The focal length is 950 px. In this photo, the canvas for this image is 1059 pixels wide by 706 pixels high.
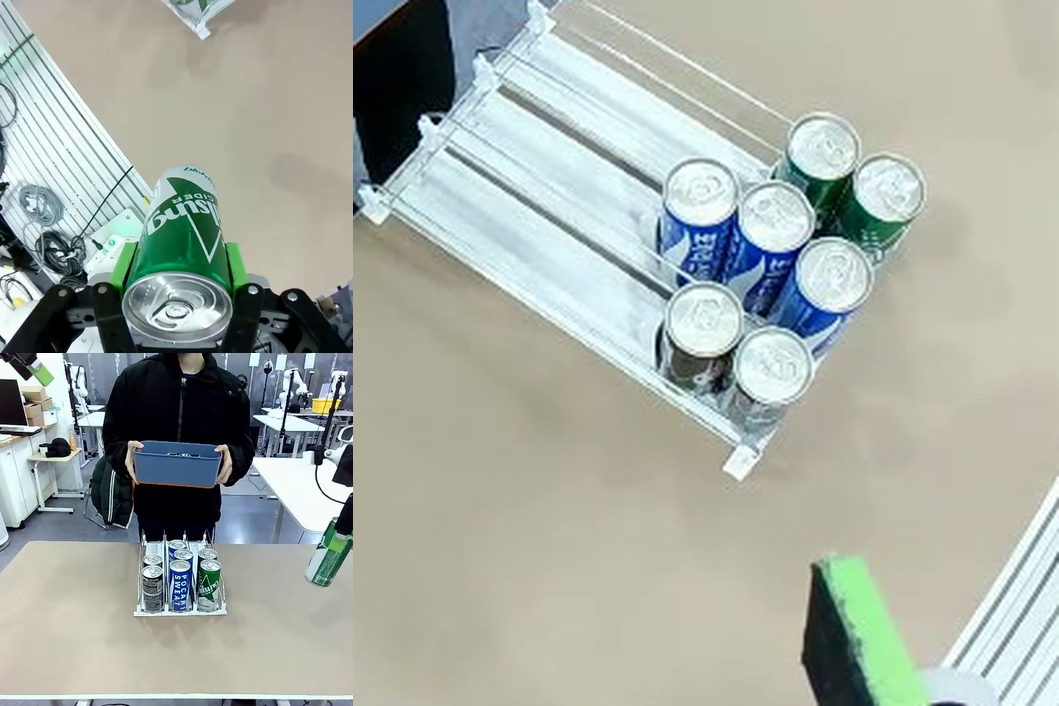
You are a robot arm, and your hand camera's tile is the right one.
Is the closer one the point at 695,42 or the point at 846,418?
the point at 846,418

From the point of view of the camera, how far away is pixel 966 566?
708 millimetres

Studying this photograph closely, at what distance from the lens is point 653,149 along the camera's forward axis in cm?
77.0

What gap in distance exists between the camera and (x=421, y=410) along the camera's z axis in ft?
2.293

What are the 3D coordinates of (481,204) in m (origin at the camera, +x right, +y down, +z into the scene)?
(-0.182, -0.121, 0.743)

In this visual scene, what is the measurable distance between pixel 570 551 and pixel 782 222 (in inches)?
11.23

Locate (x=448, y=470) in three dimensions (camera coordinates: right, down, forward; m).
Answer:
(-0.194, 0.091, 0.689)

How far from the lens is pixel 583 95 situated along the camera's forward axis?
30.62 inches

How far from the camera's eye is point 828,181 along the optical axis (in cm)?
62.9

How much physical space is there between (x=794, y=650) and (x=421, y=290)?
0.404 meters

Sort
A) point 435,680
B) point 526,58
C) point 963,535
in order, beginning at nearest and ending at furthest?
point 435,680
point 963,535
point 526,58

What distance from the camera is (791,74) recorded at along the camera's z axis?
2.644ft

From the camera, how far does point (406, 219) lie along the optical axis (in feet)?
2.418

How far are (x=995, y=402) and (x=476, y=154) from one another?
0.476 m

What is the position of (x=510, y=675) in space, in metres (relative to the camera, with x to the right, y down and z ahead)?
(-0.138, 0.240, 0.653)

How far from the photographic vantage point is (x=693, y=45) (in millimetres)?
805

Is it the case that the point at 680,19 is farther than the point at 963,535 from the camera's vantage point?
Yes

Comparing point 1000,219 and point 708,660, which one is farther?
point 1000,219

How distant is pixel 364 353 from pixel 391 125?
581 millimetres

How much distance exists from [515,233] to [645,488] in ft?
0.752

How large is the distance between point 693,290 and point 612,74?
27.2cm

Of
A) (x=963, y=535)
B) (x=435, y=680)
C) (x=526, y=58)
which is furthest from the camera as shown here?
(x=526, y=58)

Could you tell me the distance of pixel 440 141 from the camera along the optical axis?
0.754 meters
